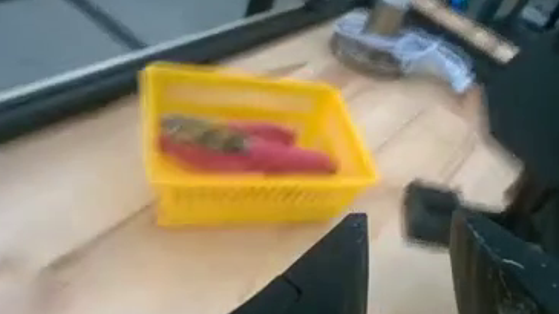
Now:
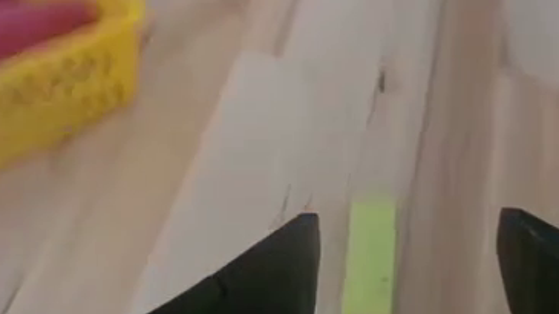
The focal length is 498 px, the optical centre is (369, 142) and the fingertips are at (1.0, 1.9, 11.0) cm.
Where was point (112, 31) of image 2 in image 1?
[355, 182]
